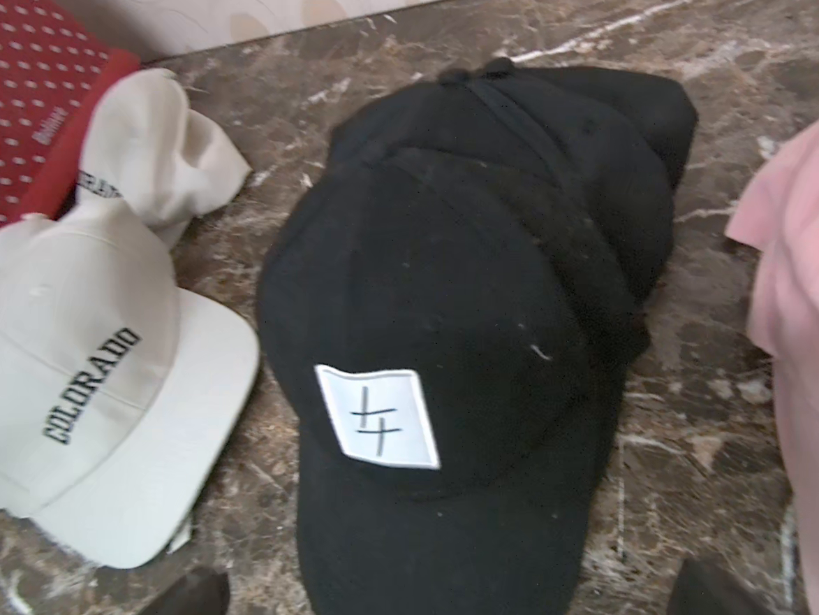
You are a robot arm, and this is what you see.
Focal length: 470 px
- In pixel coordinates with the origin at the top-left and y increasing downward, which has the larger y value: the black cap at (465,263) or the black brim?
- The black brim.
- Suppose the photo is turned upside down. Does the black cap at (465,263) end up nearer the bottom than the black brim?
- Yes.
